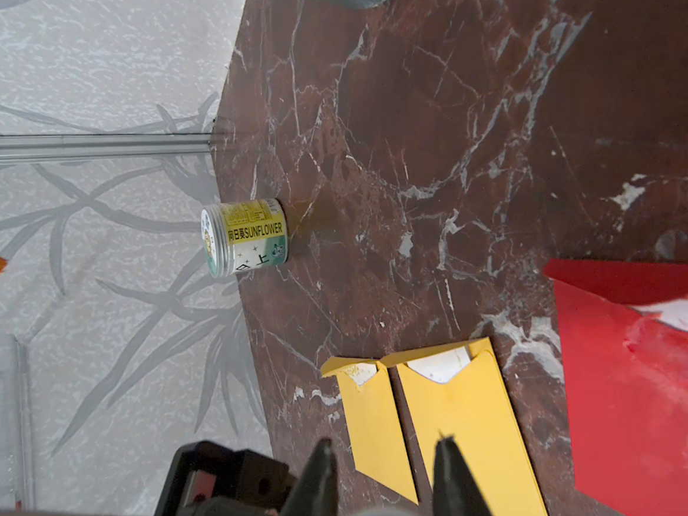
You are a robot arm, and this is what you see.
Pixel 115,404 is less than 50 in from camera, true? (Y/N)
Y
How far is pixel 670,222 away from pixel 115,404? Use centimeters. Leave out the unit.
79.8
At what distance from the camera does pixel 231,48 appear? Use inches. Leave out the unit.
25.0
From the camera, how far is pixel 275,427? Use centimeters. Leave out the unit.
68.9
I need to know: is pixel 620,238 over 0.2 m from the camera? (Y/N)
N
